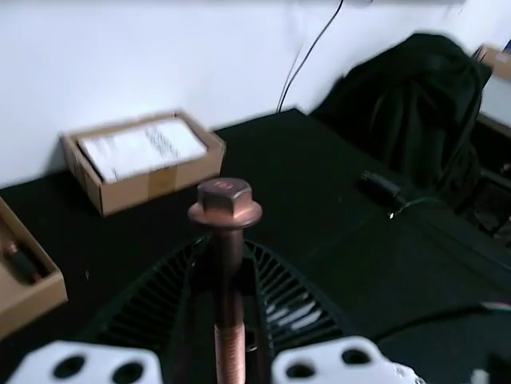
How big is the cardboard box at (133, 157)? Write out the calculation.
Actual size: about 17.3 cm
Opposite edges: (76, 178), (208, 132)
Size in the image = sqrt((208 - 76)^2 + (178 - 132)^2) = 140 px
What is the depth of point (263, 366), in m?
0.077
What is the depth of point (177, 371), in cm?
8.1
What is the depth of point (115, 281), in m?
0.353
